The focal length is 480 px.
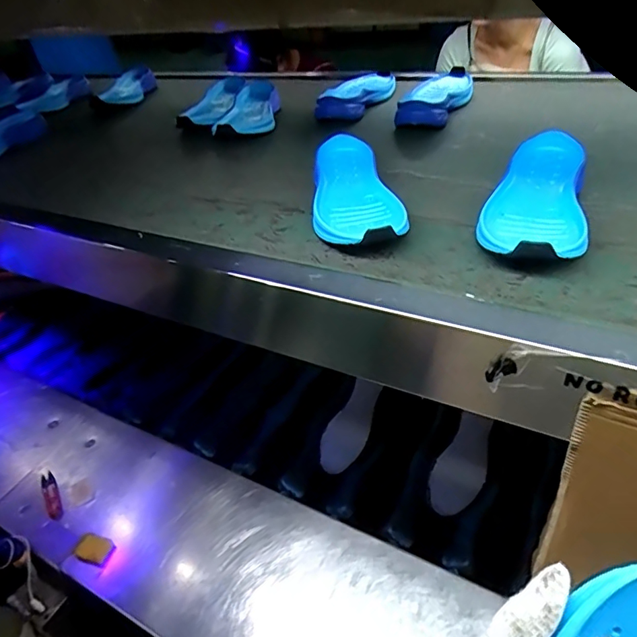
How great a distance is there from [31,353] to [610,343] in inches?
49.75

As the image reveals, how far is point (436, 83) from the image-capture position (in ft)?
2.876

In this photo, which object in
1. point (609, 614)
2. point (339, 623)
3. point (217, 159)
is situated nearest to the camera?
point (609, 614)

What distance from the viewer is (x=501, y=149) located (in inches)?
25.82

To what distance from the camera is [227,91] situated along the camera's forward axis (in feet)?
3.359

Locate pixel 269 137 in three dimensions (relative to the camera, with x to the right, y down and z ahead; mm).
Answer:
(-88, -321, 849)

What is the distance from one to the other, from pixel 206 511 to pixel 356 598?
0.891 feet

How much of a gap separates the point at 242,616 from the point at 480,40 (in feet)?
4.569

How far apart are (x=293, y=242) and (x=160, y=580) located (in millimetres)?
526

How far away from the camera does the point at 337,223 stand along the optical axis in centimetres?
51.3

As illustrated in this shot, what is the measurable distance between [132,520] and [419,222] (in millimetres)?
652

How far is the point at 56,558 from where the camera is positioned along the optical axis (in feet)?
2.358

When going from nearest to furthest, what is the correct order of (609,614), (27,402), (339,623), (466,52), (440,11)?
(440,11)
(609,614)
(339,623)
(27,402)
(466,52)

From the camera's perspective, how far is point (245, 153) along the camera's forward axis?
34.57 inches

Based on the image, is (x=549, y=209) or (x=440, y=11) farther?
(x=549, y=209)

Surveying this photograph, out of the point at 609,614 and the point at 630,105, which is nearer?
the point at 609,614

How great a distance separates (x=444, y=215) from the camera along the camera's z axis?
540mm

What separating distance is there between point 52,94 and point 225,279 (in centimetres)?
104.7

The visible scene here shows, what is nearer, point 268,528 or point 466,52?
point 268,528

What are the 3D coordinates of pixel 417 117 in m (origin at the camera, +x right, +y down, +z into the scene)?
(0.155, -0.315, 0.750)

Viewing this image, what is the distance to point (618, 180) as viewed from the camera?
54.8 centimetres

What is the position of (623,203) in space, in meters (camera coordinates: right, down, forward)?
(0.324, -0.123, 0.508)

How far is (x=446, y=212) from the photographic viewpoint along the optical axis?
543 millimetres
